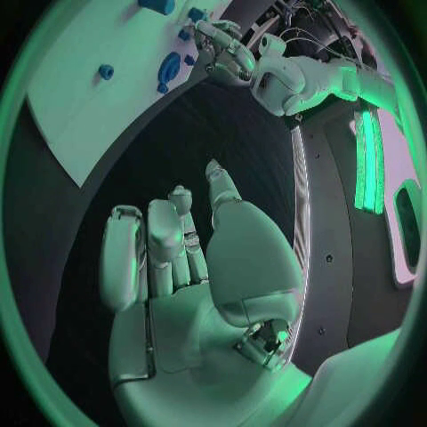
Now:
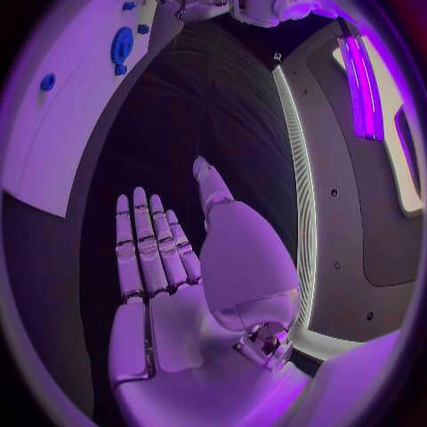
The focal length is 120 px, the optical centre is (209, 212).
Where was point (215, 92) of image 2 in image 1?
[236, 135]
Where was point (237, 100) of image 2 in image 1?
[254, 149]
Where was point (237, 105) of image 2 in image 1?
[253, 153]
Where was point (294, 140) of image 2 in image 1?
[298, 199]
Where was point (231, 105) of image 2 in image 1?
[248, 152]
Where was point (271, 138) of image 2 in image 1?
[278, 193]
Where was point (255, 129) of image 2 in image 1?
[265, 181]
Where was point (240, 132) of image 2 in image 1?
[251, 179]
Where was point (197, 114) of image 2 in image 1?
[216, 150]
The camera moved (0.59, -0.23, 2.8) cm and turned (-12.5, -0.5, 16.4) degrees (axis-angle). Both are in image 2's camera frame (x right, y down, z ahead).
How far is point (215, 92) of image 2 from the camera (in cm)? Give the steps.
Match in image 1: (236, 135)
Lens distortion: too large to triangulate
Depth ≈ 80.9 cm
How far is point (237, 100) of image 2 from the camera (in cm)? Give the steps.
Match in image 1: (254, 149)
Lens distortion: too large to triangulate
Depth ≈ 91.3 cm
